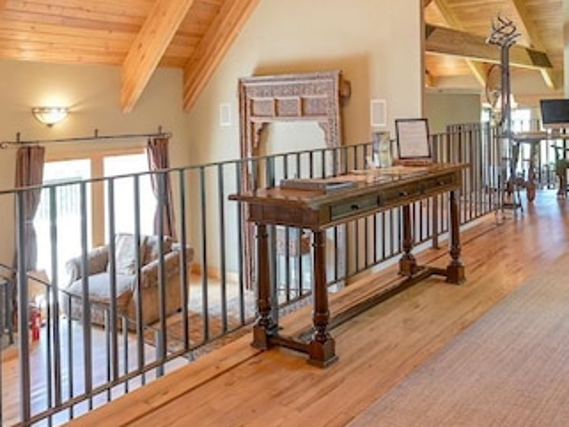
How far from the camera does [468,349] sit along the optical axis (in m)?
2.94

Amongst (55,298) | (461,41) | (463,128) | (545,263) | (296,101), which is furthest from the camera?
(461,41)

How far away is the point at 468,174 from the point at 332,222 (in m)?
4.03

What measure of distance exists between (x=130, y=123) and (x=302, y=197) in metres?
6.01

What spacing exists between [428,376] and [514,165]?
15.1 ft

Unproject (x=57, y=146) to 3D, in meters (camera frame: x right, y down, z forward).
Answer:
(-2.84, -0.87, 7.63)

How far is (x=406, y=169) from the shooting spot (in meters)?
3.63

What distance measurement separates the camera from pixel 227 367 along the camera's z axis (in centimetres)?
287

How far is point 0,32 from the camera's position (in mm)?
6500

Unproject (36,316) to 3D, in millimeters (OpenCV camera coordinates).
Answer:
(-2858, 1154, 7260)

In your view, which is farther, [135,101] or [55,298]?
[135,101]

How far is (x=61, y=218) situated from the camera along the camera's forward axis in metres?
7.94

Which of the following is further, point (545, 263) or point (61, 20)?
point (61, 20)

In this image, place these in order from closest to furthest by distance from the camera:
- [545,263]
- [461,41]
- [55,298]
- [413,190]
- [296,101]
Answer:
[55,298] < [413,190] < [545,263] < [296,101] < [461,41]

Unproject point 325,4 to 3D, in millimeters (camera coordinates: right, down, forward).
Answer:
(471, -2404, 6627)

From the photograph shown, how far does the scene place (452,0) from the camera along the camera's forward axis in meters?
10.8

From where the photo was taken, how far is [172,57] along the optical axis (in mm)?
8234

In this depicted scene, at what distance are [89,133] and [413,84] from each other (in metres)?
4.28

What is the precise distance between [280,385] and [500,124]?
4780 mm

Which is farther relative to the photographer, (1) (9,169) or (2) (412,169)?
(1) (9,169)

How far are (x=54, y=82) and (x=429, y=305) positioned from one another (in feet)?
18.7

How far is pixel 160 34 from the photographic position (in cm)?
727

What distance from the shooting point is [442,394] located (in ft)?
8.26
